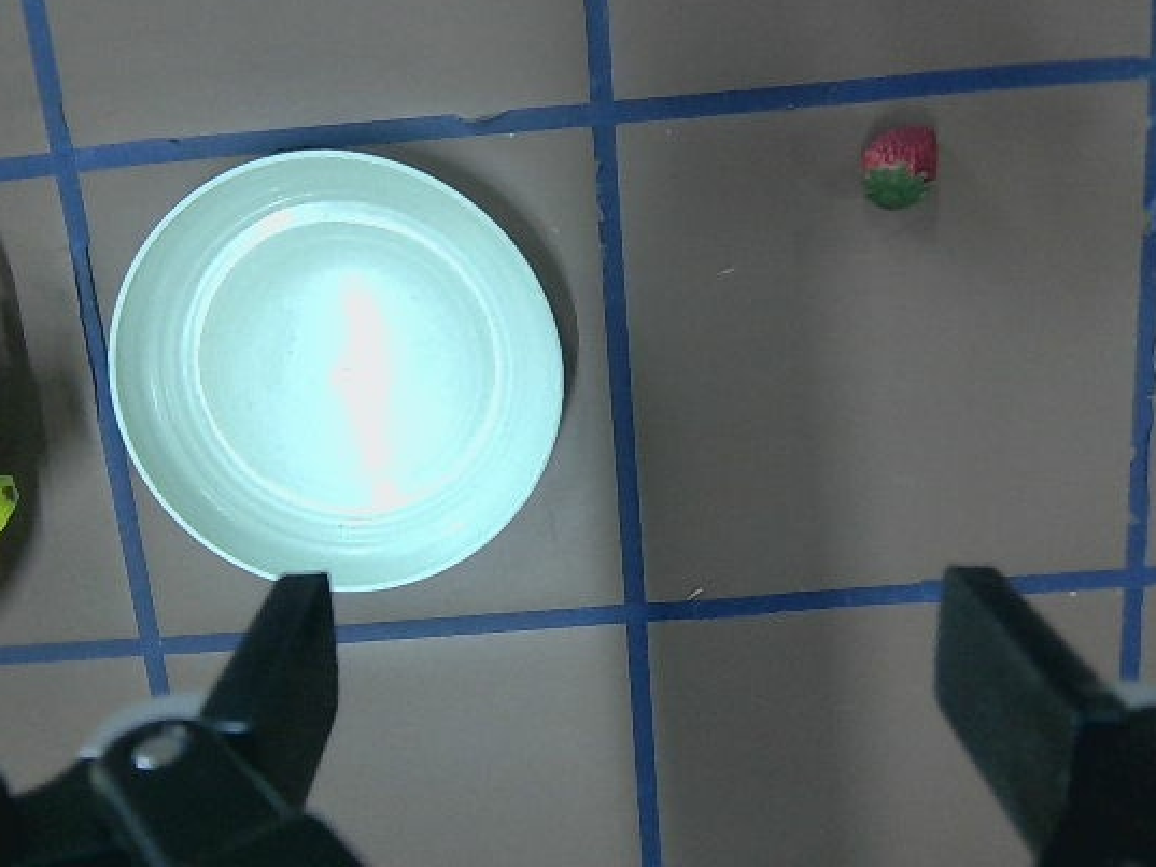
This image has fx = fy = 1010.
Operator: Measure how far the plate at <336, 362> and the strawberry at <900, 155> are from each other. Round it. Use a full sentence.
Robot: From the plate at <336, 362> to the strawberry at <900, 155> it is 10 inches.
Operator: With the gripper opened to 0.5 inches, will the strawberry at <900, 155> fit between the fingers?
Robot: No
